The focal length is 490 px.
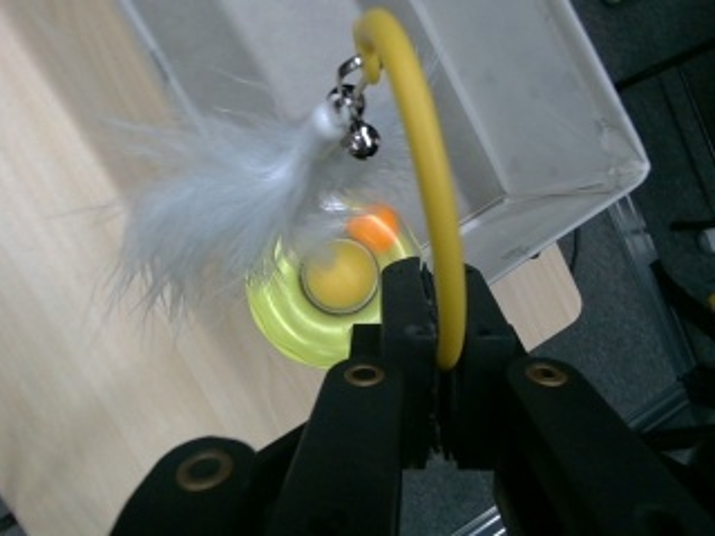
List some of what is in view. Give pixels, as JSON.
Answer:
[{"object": "curved yellow wire arch", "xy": [425, 190]}, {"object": "small bell", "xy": [365, 141]}]

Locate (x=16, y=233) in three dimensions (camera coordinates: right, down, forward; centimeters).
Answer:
(-30.2, -3.1, 44.5)

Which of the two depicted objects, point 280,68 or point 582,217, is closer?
point 582,217

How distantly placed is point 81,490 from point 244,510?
504 mm

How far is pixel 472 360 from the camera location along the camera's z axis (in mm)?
79

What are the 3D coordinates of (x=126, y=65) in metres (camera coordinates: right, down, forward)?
(-0.214, -0.188, 0.460)

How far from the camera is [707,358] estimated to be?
52.77 inches

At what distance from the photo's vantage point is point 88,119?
45.5 cm

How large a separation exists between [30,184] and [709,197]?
1617 millimetres

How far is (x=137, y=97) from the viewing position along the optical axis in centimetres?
46.2

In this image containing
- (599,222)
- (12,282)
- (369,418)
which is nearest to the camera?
(369,418)

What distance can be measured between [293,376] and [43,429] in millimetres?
227

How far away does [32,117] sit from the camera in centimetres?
44.6

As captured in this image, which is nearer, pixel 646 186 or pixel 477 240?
pixel 477 240

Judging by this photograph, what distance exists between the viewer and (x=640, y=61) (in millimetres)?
1326

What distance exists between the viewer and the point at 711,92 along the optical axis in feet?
4.480

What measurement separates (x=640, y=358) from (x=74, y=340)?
53.27 inches

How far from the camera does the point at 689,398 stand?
132.4 cm
